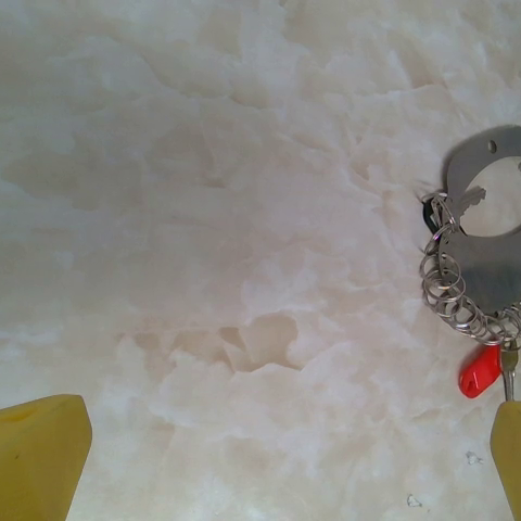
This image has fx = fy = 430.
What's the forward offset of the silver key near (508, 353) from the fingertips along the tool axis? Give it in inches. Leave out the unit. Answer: 6.2
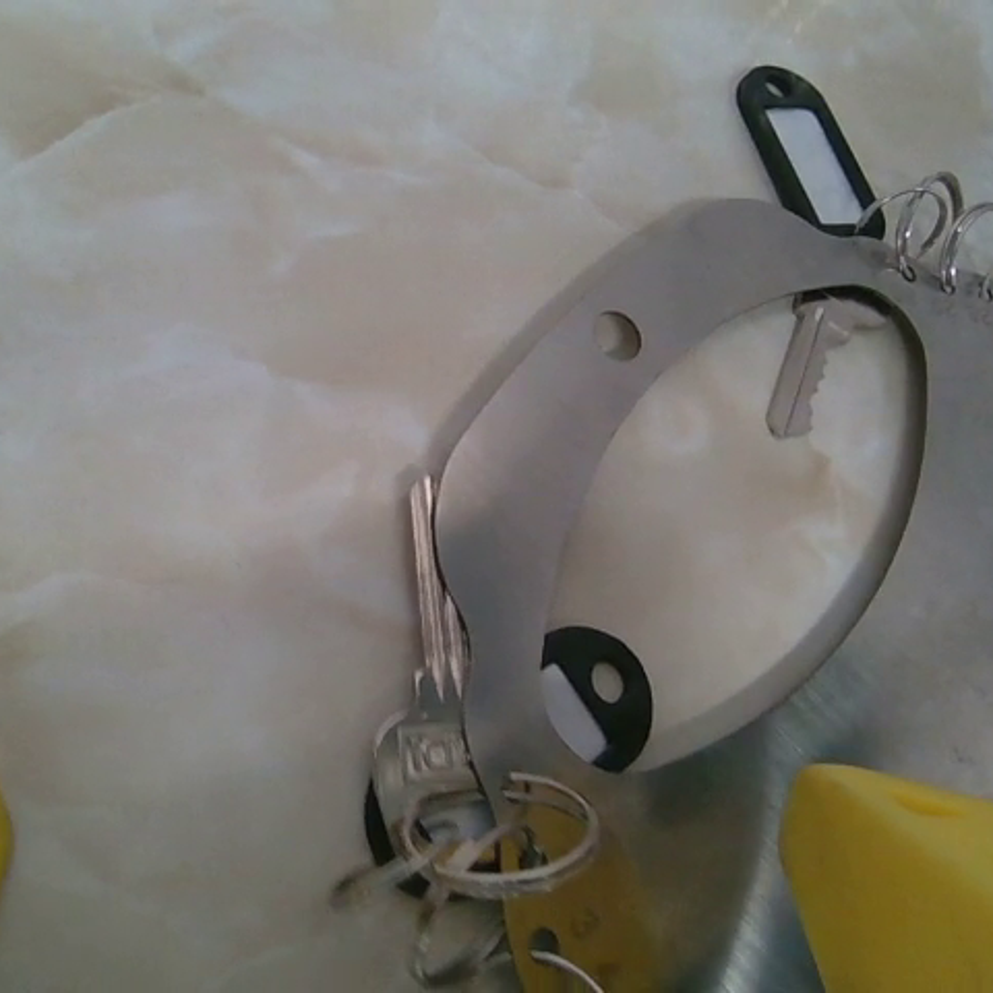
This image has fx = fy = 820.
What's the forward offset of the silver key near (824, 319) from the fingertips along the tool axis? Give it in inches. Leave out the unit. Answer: 3.6
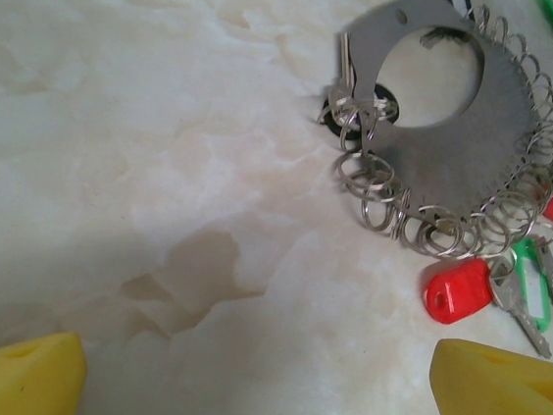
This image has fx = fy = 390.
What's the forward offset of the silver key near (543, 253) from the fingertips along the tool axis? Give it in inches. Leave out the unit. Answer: 4.3
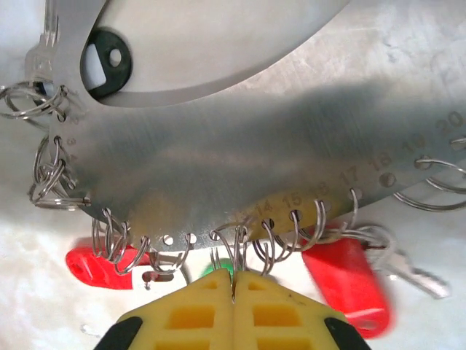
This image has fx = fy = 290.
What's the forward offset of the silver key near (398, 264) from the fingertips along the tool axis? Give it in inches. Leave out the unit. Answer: 0.3
